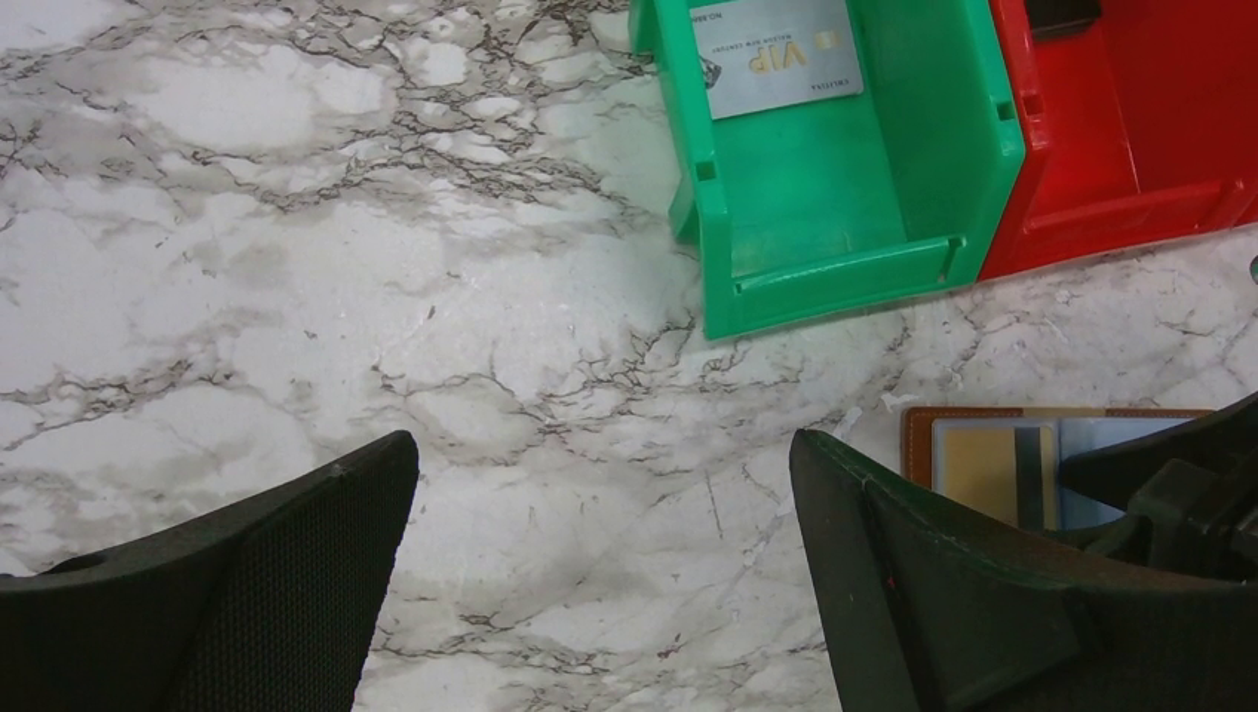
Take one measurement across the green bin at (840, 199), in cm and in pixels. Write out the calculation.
Physical size ≈ 12.2 cm
Opposite edges: (680, 168), (1011, 97)
Size in the image = √((1011 - 680)² + (168 - 97)²) = 339 px
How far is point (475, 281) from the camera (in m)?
0.296
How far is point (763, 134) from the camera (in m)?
0.301
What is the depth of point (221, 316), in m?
0.290
